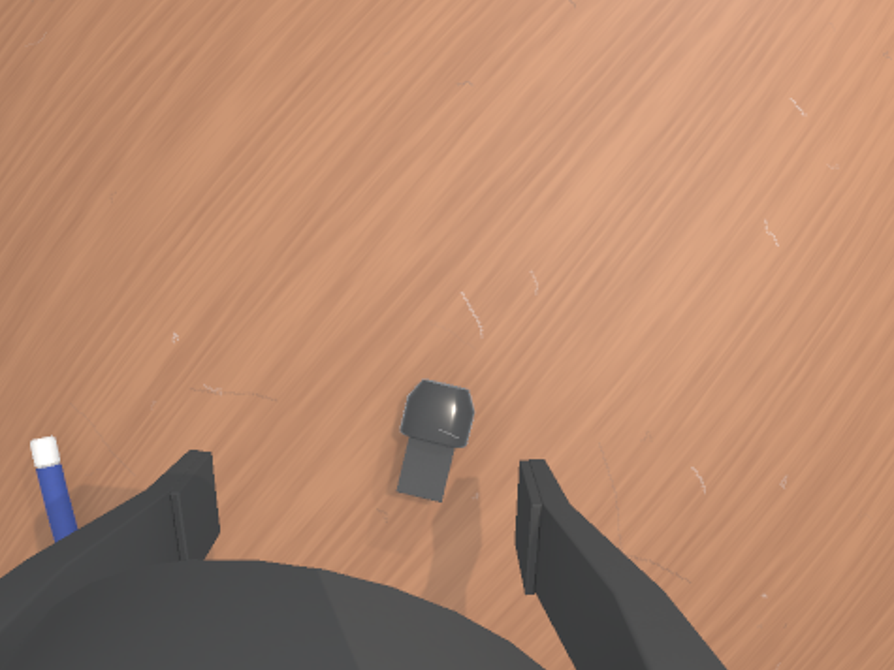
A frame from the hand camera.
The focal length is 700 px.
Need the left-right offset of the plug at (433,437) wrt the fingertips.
Right by 1.7 centimetres
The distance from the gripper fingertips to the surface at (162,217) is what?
12.1 centimetres
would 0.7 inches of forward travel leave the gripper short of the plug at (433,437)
Yes
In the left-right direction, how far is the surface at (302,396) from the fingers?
Left by 2.5 centimetres
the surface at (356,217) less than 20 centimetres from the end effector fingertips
Yes
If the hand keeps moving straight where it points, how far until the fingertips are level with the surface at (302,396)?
5.3 centimetres
